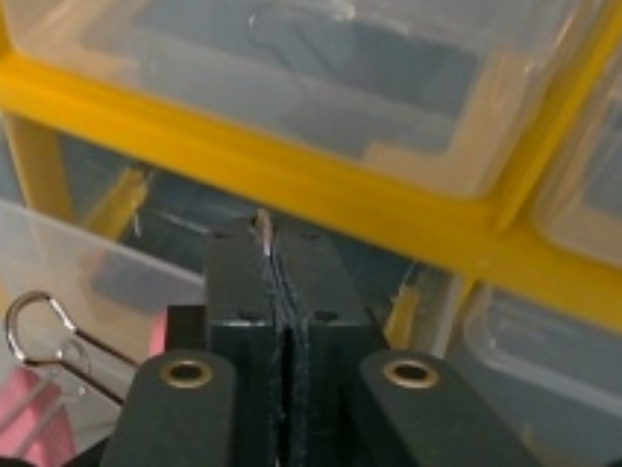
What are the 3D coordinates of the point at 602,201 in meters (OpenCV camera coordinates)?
(0.050, -0.006, 0.120)

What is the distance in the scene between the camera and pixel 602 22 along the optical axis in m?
0.10

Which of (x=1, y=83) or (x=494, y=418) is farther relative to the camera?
(x=1, y=83)

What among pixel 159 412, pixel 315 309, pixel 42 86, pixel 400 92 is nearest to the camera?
pixel 159 412

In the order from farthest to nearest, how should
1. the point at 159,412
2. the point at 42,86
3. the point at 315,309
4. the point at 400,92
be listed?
the point at 42,86, the point at 400,92, the point at 315,309, the point at 159,412

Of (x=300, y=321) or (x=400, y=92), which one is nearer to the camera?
(x=300, y=321)

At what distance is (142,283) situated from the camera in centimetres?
14.4

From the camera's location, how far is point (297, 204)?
139 millimetres

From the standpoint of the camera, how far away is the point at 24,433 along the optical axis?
167 millimetres

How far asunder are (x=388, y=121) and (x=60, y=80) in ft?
0.25

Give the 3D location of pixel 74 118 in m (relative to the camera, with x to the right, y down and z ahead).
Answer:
(-0.056, -0.027, 0.144)

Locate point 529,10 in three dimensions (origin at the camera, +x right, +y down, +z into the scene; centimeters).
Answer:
(3.2, -3.4, 10.2)

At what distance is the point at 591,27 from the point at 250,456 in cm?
7.9

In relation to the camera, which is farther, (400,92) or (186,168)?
(186,168)

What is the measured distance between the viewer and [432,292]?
148 millimetres

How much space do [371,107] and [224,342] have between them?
6.2 centimetres

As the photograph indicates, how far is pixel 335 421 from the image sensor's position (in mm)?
82

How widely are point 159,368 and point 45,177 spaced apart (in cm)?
12.8

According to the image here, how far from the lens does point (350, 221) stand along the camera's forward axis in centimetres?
13.7

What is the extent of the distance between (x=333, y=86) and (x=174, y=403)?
0.08 metres

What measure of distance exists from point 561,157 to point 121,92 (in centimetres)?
9.2

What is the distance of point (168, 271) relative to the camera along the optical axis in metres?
0.13

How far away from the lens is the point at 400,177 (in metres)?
0.13
